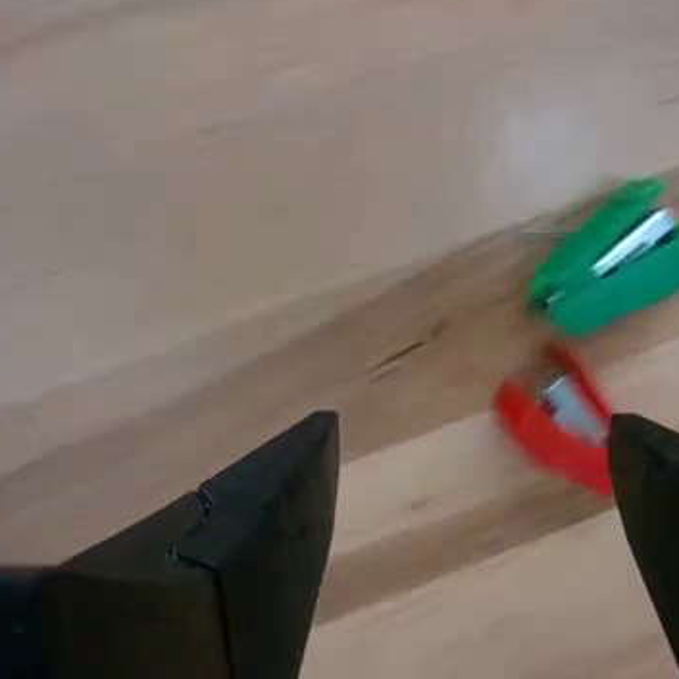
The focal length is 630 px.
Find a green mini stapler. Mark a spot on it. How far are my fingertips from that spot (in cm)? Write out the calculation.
Where the fingertips would meet: at (473, 447), depth: about 11.0 cm
Green mini stapler: at (624, 264), depth: about 14.2 cm
Ahead = object depth - fingertip depth = 14.2 - 11.0 = 3.2 cm
Right of the fingertips: about 3.7 cm
Down from the fingertips: about -3.6 cm
Straight-line distance = sqrt(ahead^2 + right^2 + down^2) = sqrt(3.2^2 + 3.7^2 + (-3.6)^2) = 6.1 cm
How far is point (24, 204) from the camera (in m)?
0.130
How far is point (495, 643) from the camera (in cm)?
18.8
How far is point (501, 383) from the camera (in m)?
0.162
